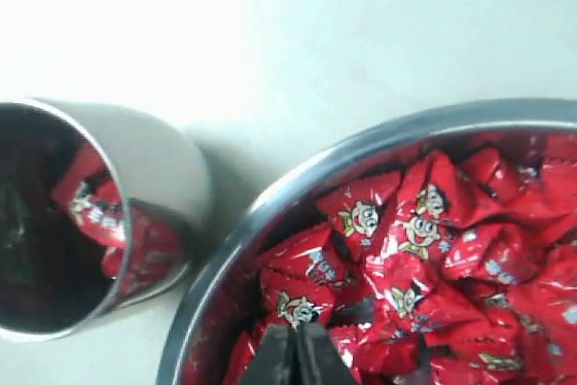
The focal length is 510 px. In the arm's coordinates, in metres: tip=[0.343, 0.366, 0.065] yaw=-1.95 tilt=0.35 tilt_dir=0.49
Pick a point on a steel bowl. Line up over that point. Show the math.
Steel bowl: at (219, 306)
Going straight down, the gripper lands at: (344, 290)
Error right in the image: about -0.041 m
Error up in the image: about -0.005 m
Image right, in the arm's axes = (cos(yaw), sin(yaw)) = (cos(-1.95), sin(-1.95)) = (-0.370, -0.929)
Image up, in the arm's axes = (-sin(yaw), cos(yaw)) = (0.929, -0.370)
Move = error right * image right + error up * image up = -0.041 * (-0.370, -0.929) + (-0.005) * (0.929, -0.370) = (0.011, 0.040) m
Target = tip + move = (0.343, 0.366) + (0.011, 0.040) = (0.354, 0.406) m
Length of the move = sqrt(0.011^2 + 0.040^2) = 0.041 m
Lined up already (within 0.02 m)? 0.041 >= 0.02, so no
